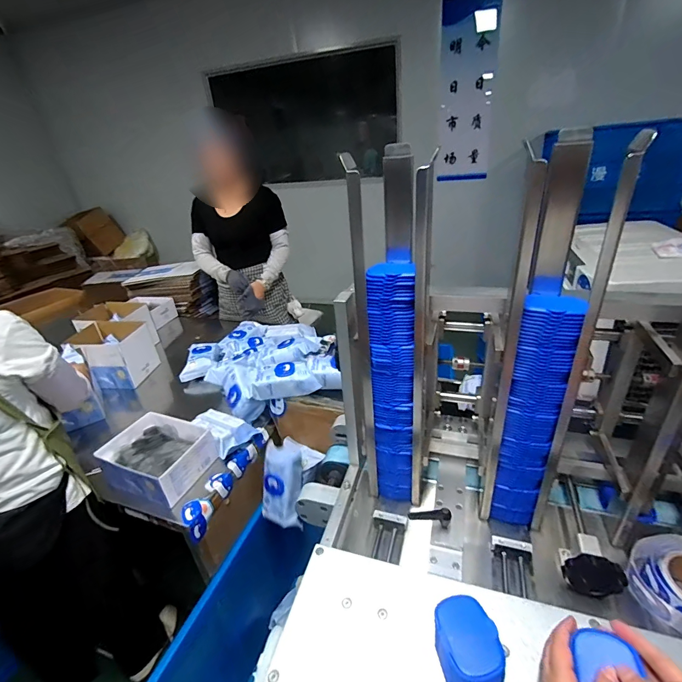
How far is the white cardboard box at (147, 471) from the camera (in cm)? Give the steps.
Endpoints: (191, 422), (123, 497)
Real size ≈ 29.7 cm
Size in the image = √((191 − 123)² + (497 − 422)²) = 101 px
Focal length ≈ 370 px
Depth = focal length × real size / size in the image = 370 × 29.7 / 101 = 108.8 cm
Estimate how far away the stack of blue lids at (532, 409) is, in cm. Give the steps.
Endpoints: (558, 293), (507, 523)
Real size ≈ 35.9 cm
Size in the image = √((558 − 507)² + (523 − 293)²) = 236 px
Depth = focal length × real size / size in the image = 370 × 35.9 / 236 = 56.3 cm
